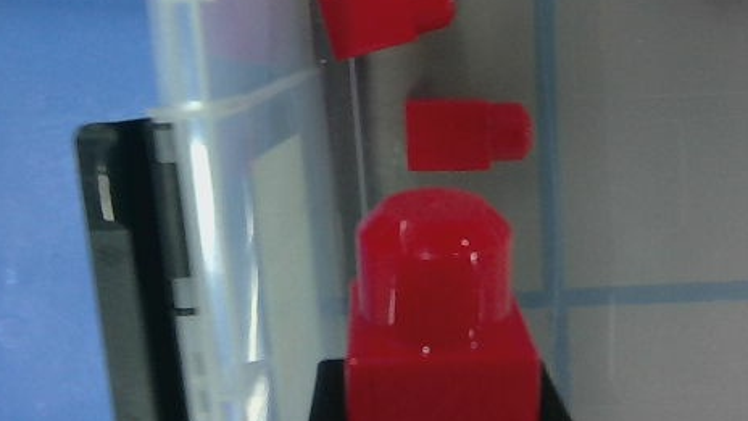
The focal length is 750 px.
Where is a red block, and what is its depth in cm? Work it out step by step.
Position in the image: (444, 362)
Edge pixels: (348, 355), (535, 353)
Size in pixels = sqrt((535 - 348)^2 + (355 - 353)^2) = 187 px
Real size: about 3.1 cm
Depth = focal length * real size / size in pixels = 750 * 3.1 / 187 = 12.4 cm
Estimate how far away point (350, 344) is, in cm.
13.0
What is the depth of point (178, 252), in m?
0.183
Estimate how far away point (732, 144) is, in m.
0.333
